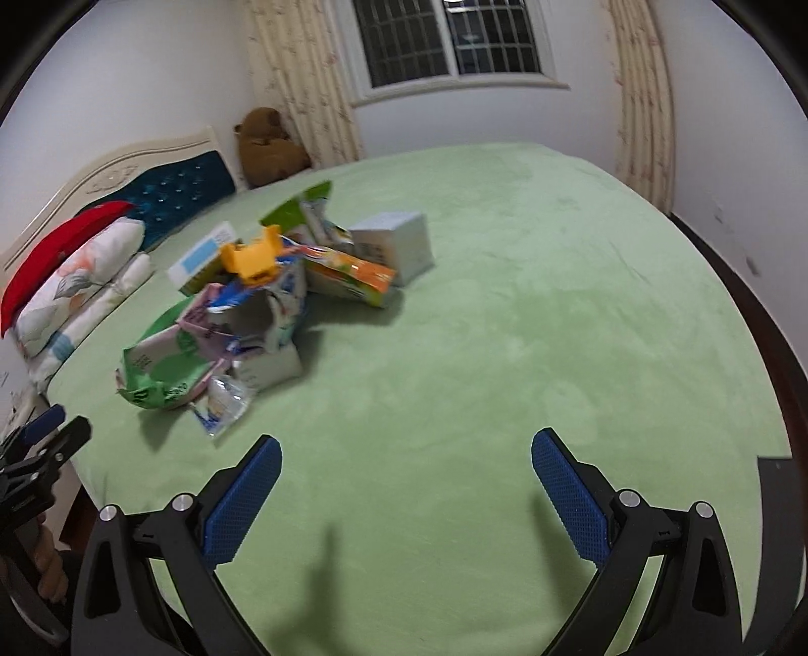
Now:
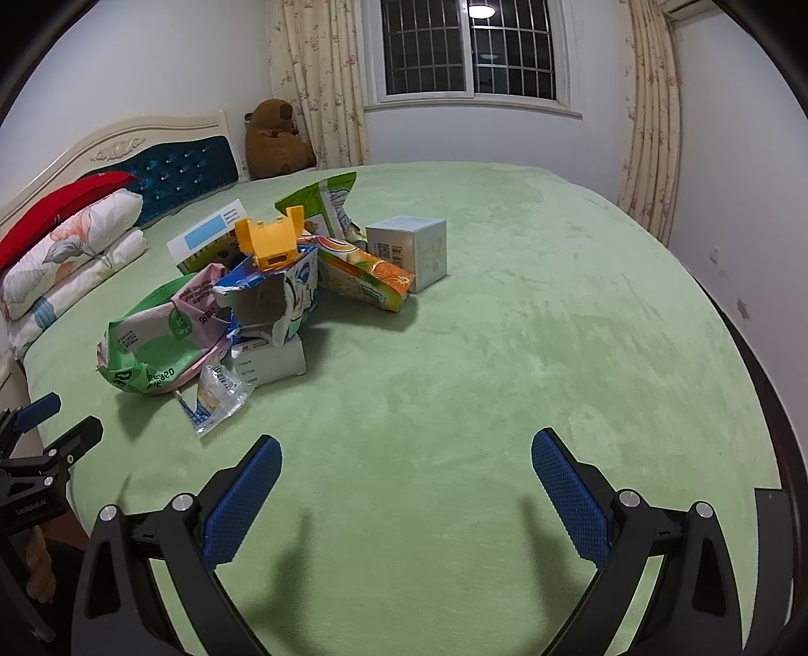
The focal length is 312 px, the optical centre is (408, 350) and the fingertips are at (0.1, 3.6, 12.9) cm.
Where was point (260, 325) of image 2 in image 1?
[256, 336]
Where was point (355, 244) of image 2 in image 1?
[338, 249]
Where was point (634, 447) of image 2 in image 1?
[612, 420]
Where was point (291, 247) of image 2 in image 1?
[271, 264]
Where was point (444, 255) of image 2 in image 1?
[428, 245]
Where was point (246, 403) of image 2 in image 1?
[250, 407]
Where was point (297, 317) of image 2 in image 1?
[288, 324]
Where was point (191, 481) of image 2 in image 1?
[200, 482]
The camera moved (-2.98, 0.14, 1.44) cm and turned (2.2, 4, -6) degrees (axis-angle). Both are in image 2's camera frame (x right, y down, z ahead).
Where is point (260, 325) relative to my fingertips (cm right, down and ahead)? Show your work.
Match in image 1: (256, 336)
Lens distortion: too large to triangulate
Depth ≈ 19.0 cm
Right of the camera ≈ -9.8 cm
Down from the camera ≈ -1.7 cm
From the fingertips = (right, down, depth) - fingertips = (-9.8, -1.7, 19.0) - (0.1, 3.6, 12.9) = (-9.9, -5.3, 6.1) cm
Between the fingers? no
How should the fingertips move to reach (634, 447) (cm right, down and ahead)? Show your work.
Match in image 1: (612, 420)
Lens distortion: too large to triangulate
Depth ≈ 14.1 cm
Right of the camera ≈ 13.3 cm
Down from the camera ≈ 5.7 cm
From the fingertips = (right, down, depth) - fingertips = (13.3, 5.7, 14.1) - (0.1, 3.6, 12.9) = (13.2, 2.1, 1.2) cm
Between the fingers? no
